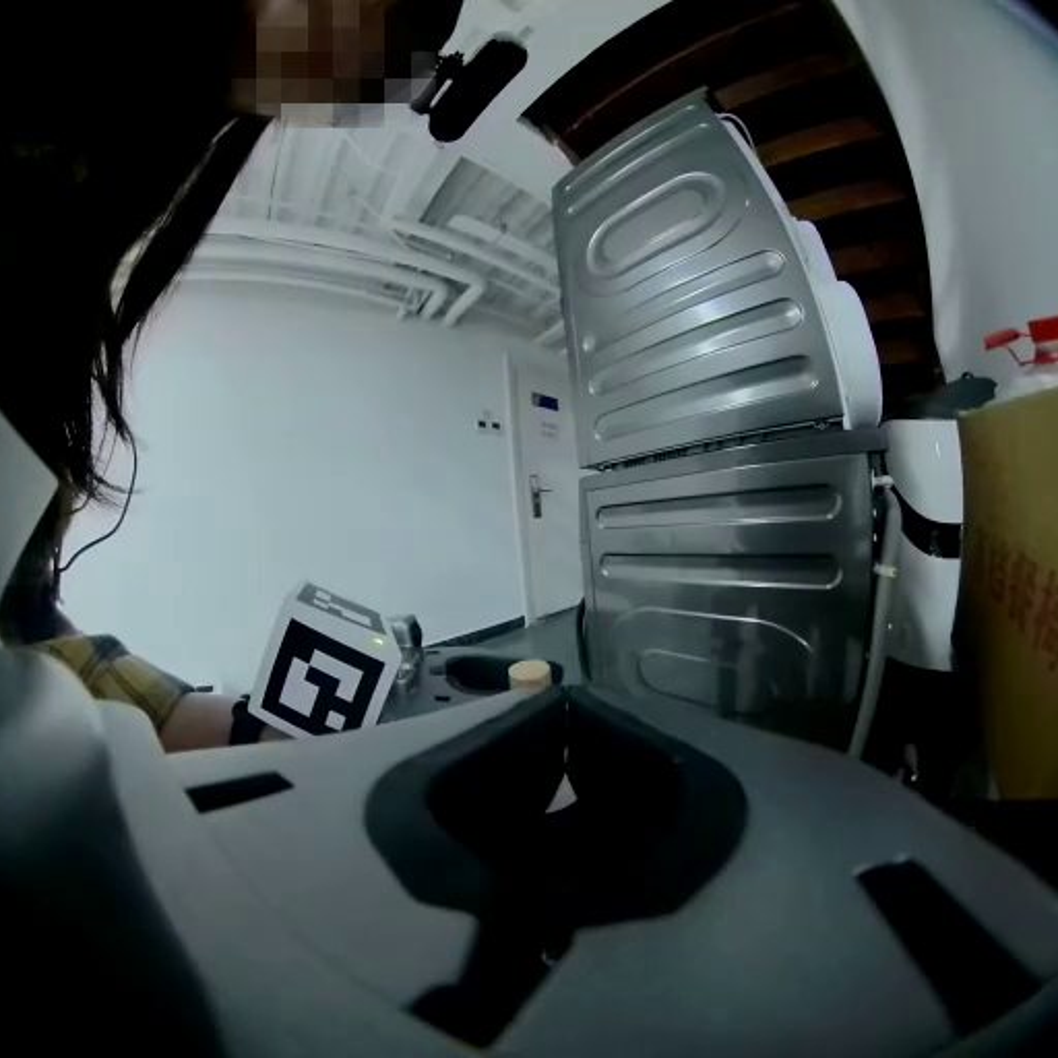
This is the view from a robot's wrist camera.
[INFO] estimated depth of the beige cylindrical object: 8.3 inches
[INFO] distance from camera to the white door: 91.8 inches
